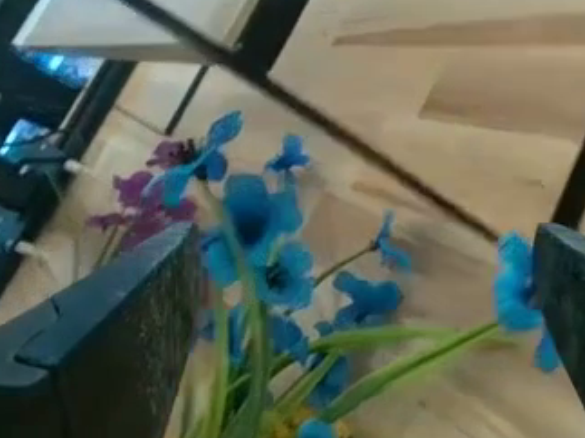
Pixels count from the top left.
Is the blue blossoms at (256, 225) positioned less than 21 centimetres from the arm's fingertips? Return a boolean. -> True
